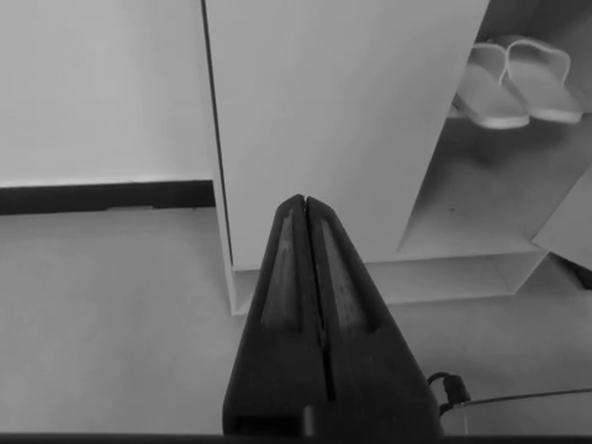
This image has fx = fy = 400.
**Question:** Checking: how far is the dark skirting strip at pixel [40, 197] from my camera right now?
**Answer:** Roughly 69.0 centimeters.

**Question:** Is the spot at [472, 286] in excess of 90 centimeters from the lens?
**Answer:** no

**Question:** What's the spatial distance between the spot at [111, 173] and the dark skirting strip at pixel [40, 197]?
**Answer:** Around 14.2 centimeters, point to point.

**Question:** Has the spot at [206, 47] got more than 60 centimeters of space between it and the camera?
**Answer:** no

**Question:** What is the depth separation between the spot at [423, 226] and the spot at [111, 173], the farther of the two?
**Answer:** The spot at [111, 173] is 9.6 centimeters farther back.

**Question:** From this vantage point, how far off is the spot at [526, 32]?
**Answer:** The camera is 58.4 centimeters from the spot at [526, 32].

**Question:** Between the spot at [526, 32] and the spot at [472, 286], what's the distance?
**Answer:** Roughly 37.6 centimeters.

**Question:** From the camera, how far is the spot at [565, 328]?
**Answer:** About 62.9 centimeters.

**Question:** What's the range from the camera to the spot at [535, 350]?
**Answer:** Around 59.9 centimeters.

